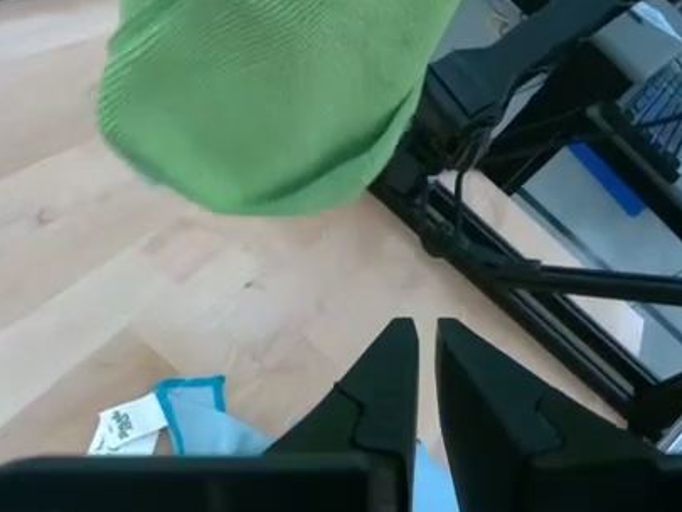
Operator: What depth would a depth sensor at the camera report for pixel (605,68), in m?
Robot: 0.816
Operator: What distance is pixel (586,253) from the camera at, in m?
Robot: 2.331
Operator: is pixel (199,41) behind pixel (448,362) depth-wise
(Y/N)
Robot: Y
